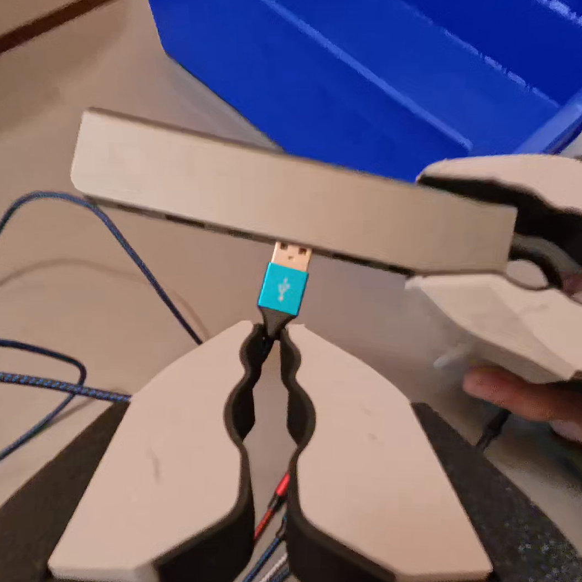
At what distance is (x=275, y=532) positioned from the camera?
8.59 inches

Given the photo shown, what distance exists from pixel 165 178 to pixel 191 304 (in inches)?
6.06

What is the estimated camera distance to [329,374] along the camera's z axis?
101 millimetres

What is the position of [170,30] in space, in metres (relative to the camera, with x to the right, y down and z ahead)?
(-0.090, -0.184, 0.361)

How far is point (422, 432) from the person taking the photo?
0.084 m

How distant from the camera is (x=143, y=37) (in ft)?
1.318

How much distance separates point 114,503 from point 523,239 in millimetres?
177

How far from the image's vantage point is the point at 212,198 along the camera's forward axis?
0.457 feet

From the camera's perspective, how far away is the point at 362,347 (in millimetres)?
277

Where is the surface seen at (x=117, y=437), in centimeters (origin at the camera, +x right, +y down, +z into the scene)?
(-3.3, 2.8, 8.0)

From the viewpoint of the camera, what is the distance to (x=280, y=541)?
217 mm

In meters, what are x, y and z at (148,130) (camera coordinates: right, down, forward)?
(-0.043, -0.045, 0.140)

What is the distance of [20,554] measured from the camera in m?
0.057

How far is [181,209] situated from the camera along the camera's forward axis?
13.9cm
